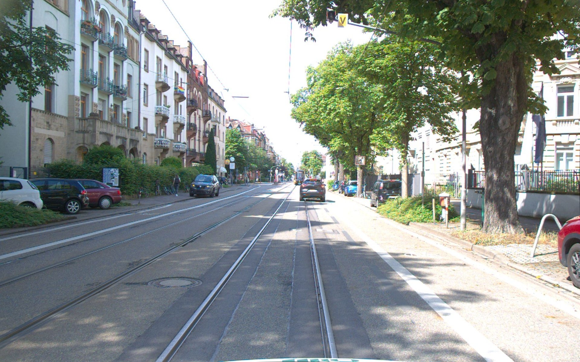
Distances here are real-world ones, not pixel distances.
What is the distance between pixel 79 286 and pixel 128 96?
141 ft

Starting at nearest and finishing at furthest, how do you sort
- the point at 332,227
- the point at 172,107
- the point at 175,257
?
the point at 175,257 → the point at 332,227 → the point at 172,107

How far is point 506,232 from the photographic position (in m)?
12.3

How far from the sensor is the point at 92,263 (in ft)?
28.3

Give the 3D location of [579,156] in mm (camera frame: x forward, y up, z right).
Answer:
(33117, 1427, 19366)

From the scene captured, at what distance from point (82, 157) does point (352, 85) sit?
70.8 ft

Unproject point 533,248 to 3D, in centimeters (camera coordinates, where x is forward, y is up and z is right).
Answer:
(1040, -142, 510)

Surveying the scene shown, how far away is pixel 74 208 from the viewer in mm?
20380

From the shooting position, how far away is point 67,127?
34929mm

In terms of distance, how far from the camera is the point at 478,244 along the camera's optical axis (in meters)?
11.9

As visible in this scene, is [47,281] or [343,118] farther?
[343,118]

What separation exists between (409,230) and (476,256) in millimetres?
5307

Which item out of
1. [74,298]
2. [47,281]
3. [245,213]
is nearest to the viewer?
[74,298]

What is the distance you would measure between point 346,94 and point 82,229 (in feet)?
91.5

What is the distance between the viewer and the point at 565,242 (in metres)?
8.03

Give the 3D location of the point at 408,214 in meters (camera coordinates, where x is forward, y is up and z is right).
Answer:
(19.29, -1.37, 4.50)

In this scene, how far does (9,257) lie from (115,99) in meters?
35.8

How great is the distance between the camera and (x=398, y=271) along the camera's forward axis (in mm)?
8361

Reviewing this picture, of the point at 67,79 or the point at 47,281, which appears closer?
the point at 47,281

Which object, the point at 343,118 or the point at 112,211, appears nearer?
the point at 112,211

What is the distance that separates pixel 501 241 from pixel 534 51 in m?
4.27

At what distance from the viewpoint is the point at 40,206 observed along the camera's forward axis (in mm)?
17654

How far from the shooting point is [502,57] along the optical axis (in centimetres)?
1158
